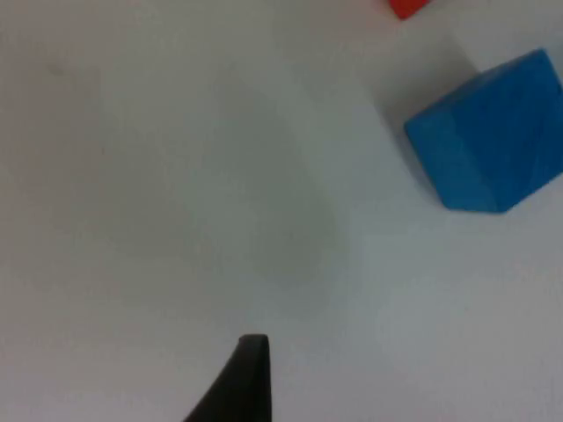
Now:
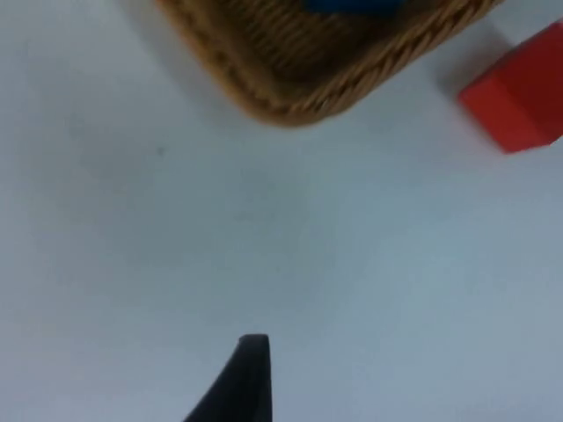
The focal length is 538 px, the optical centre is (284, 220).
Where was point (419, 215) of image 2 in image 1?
[291, 90]
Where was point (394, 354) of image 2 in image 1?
[249, 258]
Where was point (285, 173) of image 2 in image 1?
[121, 17]
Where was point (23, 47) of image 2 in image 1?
out of view
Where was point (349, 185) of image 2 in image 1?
[205, 43]
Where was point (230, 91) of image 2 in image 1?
out of view
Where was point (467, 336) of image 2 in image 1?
[338, 240]
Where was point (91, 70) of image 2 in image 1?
out of view
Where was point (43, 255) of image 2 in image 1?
out of view
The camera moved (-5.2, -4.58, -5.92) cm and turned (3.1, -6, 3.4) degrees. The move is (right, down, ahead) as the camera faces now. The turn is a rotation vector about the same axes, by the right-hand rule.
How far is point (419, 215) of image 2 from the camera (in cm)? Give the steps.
In image 1: (291, 90)
Lens distortion: small
With the camera's turn undone = (291, 90) rotated by (-3.1, 6, -3.4) degrees = (340, 118)
Parallax in y = 118 - 215 = -97 px
Pixels from centre = 118 - 220 = -102 px
Depth = (focal length * move down - pixels from centre * move ahead) / parallax = (538 * (-4.58) - (-102) * (-5.92)) / (-97) = (-2464.04 - 603.84) / (-97) = -3067.88 / (-97) = 31.6 cm
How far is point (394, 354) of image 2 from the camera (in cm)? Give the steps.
In image 1: (249, 258)
Lens distortion: small
With the camera's turn undone = (249, 258) rotated by (-3.1, 6, -3.4) degrees = (309, 288)
Parallax in x = 309 - 394 = -85 px
Pixels from centre = 309 - 284 = 25 px
Depth = (focal length * move right - pixels from centre * move ahead) / parallax = (538 * (-5.2) - 25 * (-5.92)) / (-85) = (-2797.6 - (-148)) / (-85) = -2649.6 / (-85) = 31.2 cm
